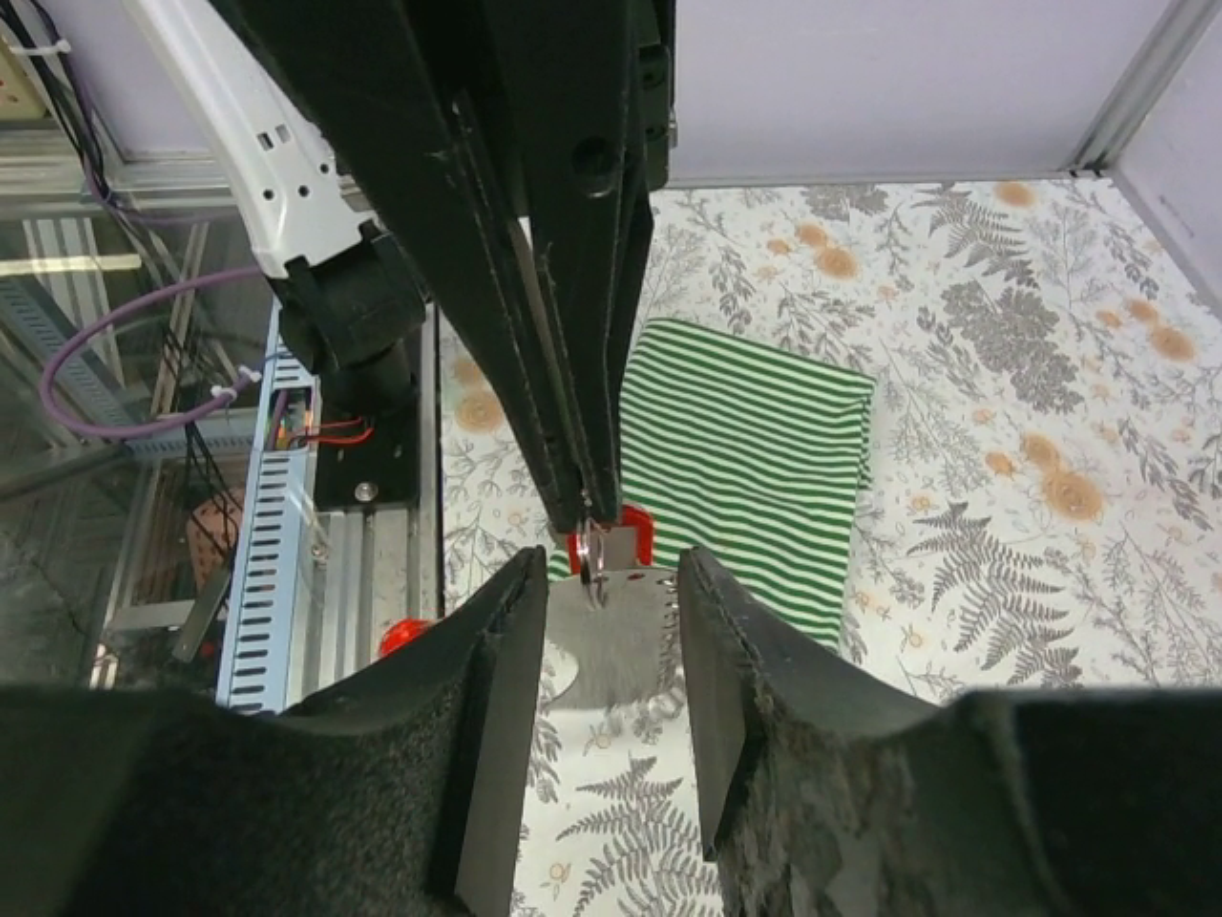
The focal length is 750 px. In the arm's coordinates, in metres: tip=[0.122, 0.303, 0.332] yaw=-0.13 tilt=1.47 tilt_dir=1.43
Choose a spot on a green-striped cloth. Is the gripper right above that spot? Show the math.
Green-striped cloth: at (751, 459)
Spot straight below the gripper: (584, 823)
Error right in the picture ≈ 0.116 m
Error up in the picture ≈ 0.242 m
Picture right, in the arm's axes = (cos(yaw), sin(yaw)) = (cos(-0.13), sin(-0.13)) = (0.992, -0.130)
Picture up, in the arm's axes = (-sin(yaw), cos(yaw)) = (0.130, 0.992)
Move = error right × picture right + error up × picture up = 0.116 × (0.992, -0.130) + 0.242 × (0.130, 0.992) = (0.147, 0.225) m
Goal = tip + move = (0.122, 0.303) + (0.147, 0.225) = (0.269, 0.528) m
Length of the move = √(0.147² + 0.225²) = 0.269 m
Lined up (within 0.02 m)? 0.269 ≥ 0.02, so no
